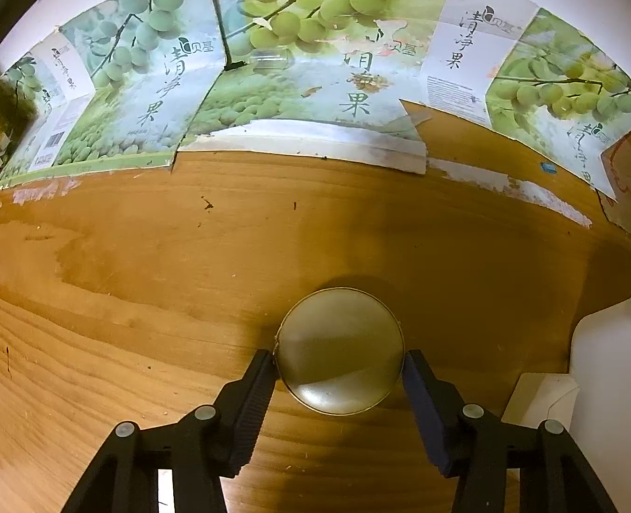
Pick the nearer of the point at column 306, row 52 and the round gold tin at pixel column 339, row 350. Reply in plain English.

Closer: the round gold tin at pixel column 339, row 350

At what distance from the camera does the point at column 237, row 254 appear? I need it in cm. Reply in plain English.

That's 14.0cm.

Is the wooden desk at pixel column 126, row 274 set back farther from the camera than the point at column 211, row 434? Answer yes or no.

Yes.

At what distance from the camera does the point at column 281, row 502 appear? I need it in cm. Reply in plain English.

That's 10.0cm.

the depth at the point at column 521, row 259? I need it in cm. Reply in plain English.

I'd estimate 14.1cm.

